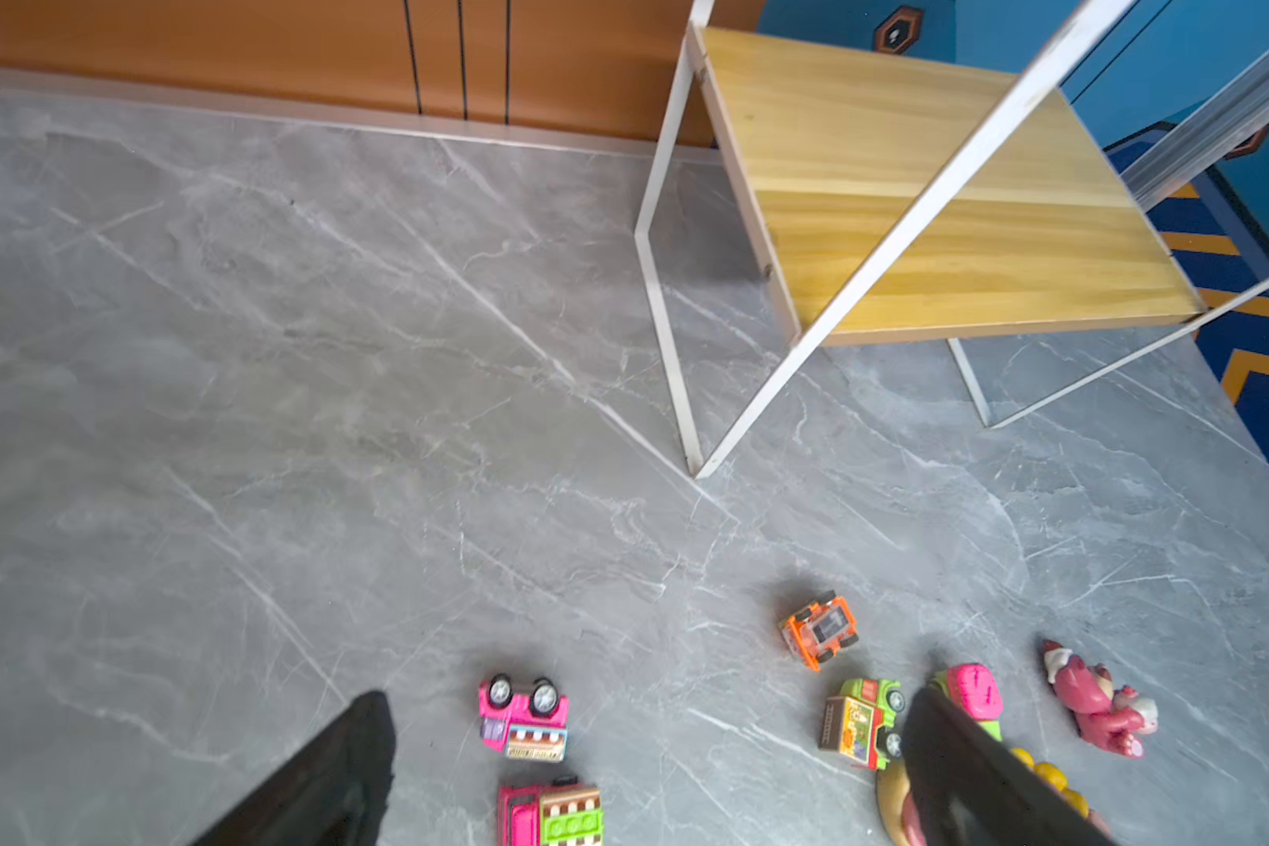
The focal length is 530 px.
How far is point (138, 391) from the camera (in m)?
0.302
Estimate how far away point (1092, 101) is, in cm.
58.5
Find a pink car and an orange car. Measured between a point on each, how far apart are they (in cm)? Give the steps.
Pink car: at (523, 730), depth ≈ 26.3 cm
Orange car: at (821, 629), depth ≈ 32.0 cm
Offset in the image plane ≈ 16.9 cm
Depth offset = 32.0 − 26.3 = 5.7 cm
Distance = √(offset in the image plane² + depth offset²) = √(16.9² + 5.7²) = 17.8 cm
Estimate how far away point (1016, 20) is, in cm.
48.5
